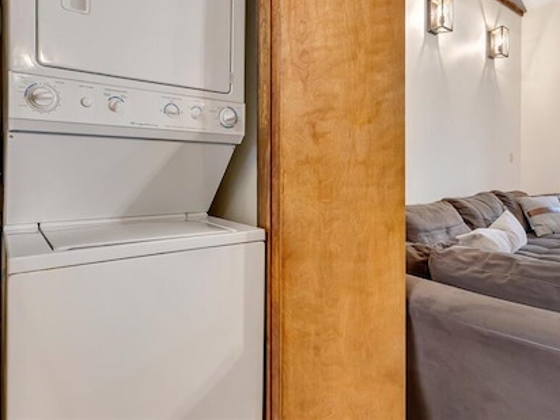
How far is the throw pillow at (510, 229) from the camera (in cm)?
277.1
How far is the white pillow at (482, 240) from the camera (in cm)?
212.2
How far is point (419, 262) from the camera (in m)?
1.596
